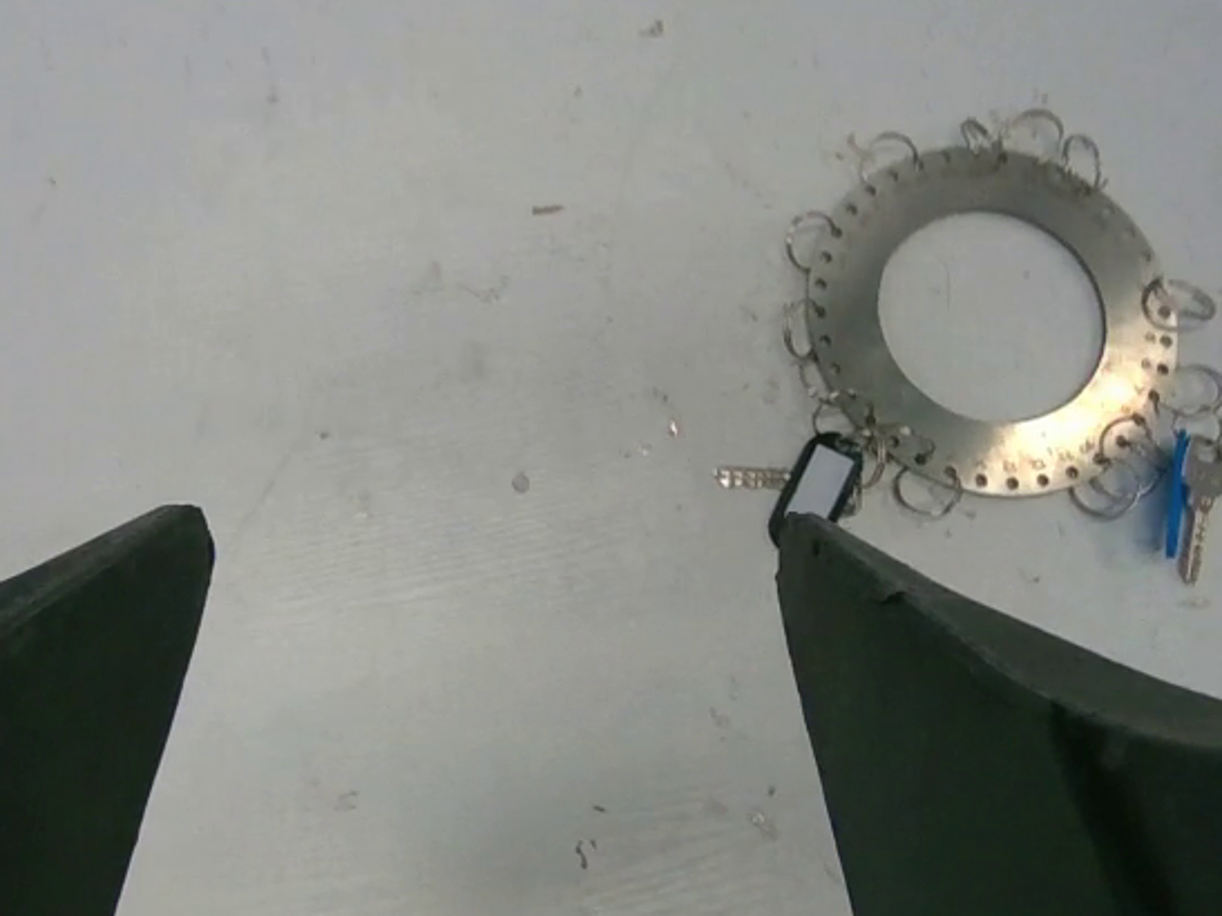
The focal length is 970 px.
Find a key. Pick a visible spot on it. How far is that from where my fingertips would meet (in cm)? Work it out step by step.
Where the fingertips would meet: at (490, 526), depth: about 14.9 cm
Key: at (1203, 465), depth: about 35.0 cm
Forward = object depth - fingertip depth = 35.0 - 14.9 = 20.1 cm
Right of the fingertips: about 25.4 cm
Down from the fingertips: about 0.1 cm
Straight-line distance = sqrt(forward^2 + right^2 + down^2) = sqrt(20.1^2 + 25.4^2 + 0.1^2) = 32.4 cm
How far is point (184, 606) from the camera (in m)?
0.139
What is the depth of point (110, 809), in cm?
11.4
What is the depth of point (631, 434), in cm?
36.4
